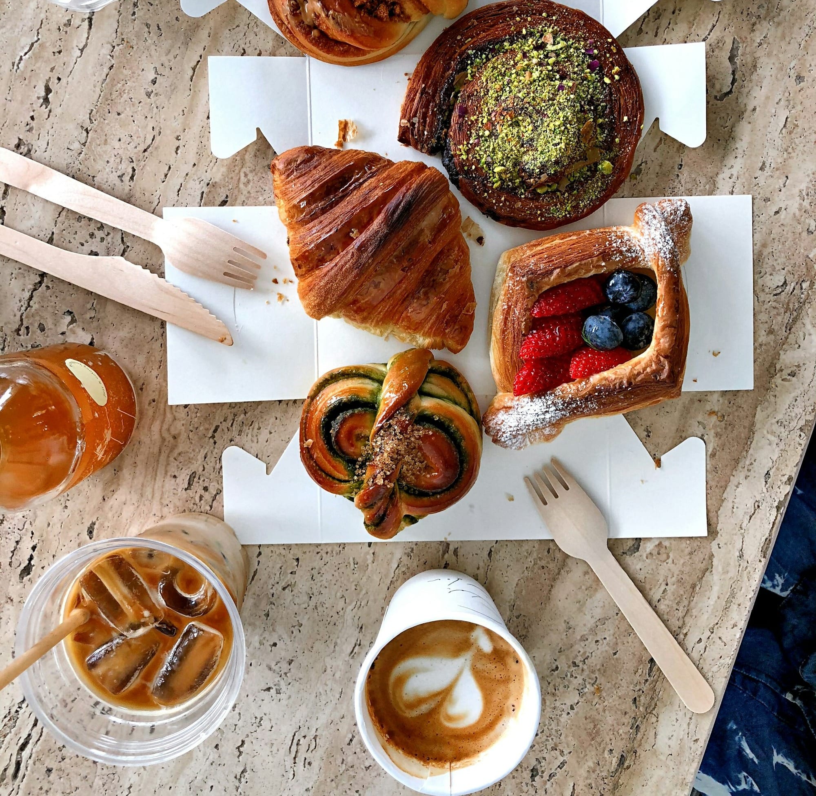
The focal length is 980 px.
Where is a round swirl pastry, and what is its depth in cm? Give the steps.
Position in the image: (393, 438)
Endpoints: (300, 435), (480, 440)
Apparent size = sqrt((480 - 300)**2 + (440 - 435)**2) = 180 px
Actual size ~ 8.6 cm
Distance = focal length * actual size / apparent size = 980 * 8.6 / 180 = 46.8 cm
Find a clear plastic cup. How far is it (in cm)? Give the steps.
Position in the image: (105, 717)
Endpoints: (66, 556), (166, 759)
Apparent size = sqrt((166 - 66)**2 + (759 - 556)**2) = 226 px
Actual size ~ 10.4 cm
Distance = focal length * actual size / apparent size = 980 * 10.4 / 226 = 45.1 cm
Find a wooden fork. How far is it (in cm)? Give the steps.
Position in the image: (592, 549)
Endpoints: (541, 471), (707, 708)
Apparent size = sqrt((707 - 541)**2 + (708 - 471)**2) = 289 px
Actual size ~ 15.0 cm
Distance = focal length * actual size / apparent size = 980 * 15.0 / 289 = 50.9 cm
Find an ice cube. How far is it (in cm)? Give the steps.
Position in the image: (188, 664)
Endpoints: (160, 703), (212, 629)
Apparent size = sqrt((212 - 160)**2 + (703 - 629)**2) = 90 px
Actual size ~ 4.2 cm
Distance = focal length * actual size / apparent size = 980 * 4.2 / 90 = 45.7 cm
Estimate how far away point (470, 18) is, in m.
0.49
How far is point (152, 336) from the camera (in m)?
0.51
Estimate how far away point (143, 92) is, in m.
0.50
